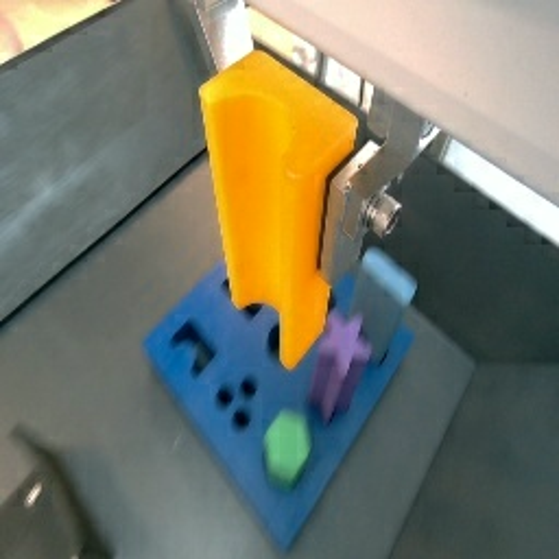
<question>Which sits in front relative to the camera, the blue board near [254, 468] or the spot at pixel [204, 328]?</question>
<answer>That would be the blue board near [254, 468].</answer>
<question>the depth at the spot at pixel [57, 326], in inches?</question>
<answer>18.1 inches, roughly.</answer>
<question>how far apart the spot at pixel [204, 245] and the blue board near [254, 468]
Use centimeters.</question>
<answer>My estimate is 26.9 centimeters.</answer>
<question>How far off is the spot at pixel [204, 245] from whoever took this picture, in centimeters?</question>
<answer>51.9 centimeters.</answer>
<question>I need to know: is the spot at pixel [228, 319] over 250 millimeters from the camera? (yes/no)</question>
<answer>yes</answer>
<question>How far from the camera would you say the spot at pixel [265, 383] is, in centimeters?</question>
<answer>The camera is 37.7 centimeters from the spot at pixel [265, 383].</answer>
